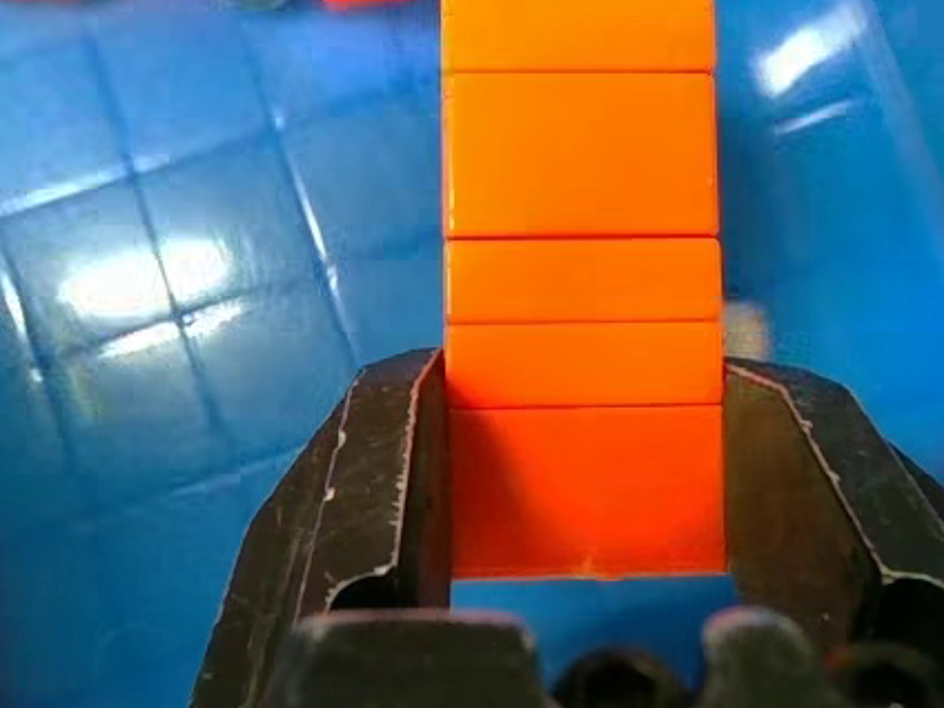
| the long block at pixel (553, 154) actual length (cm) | 3.2 |
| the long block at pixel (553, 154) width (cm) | 1.9 |
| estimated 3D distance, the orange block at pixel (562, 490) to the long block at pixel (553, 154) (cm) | 3.9 |
